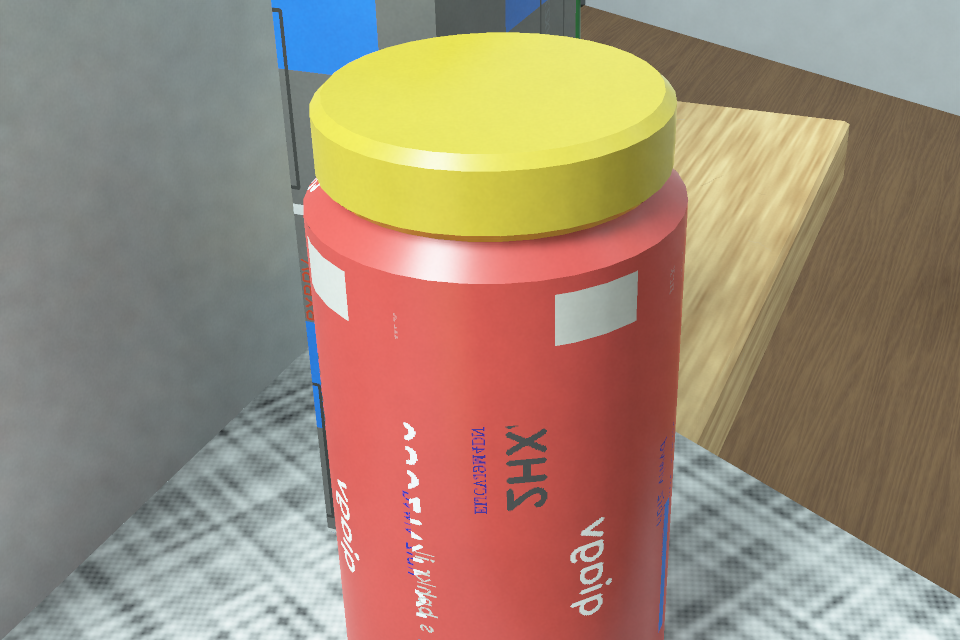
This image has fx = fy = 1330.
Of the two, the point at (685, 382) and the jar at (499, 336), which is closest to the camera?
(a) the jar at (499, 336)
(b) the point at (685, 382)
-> a
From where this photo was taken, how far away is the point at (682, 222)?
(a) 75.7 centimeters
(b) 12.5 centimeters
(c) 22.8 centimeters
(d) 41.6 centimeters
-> c
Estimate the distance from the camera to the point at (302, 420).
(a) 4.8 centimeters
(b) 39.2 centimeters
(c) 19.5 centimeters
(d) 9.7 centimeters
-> b
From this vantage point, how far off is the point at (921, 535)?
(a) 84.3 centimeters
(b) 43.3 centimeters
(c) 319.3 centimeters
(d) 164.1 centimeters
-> d
